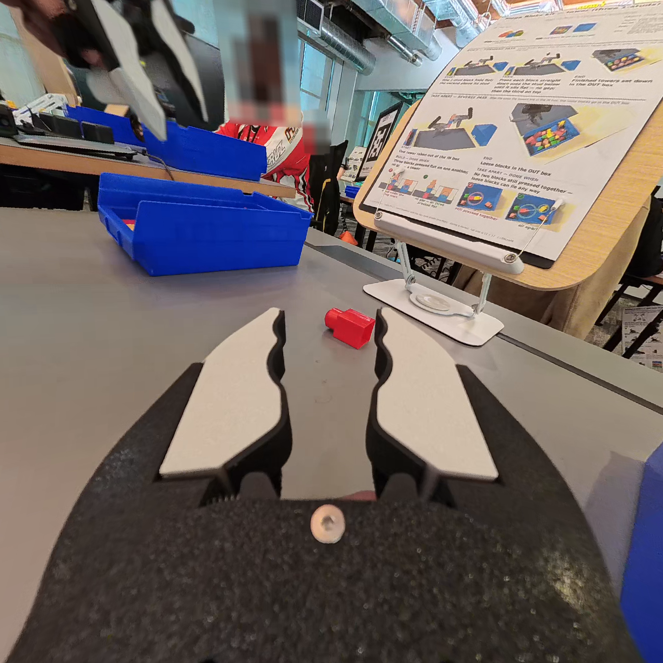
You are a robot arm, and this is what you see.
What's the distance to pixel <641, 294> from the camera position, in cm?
401.4 centimeters
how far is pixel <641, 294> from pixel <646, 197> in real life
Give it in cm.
558.6 centimeters
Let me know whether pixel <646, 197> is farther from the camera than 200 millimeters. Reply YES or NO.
YES
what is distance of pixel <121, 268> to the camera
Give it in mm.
394 millimeters
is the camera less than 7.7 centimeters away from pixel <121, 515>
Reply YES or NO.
YES
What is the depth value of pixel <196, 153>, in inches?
29.4 inches
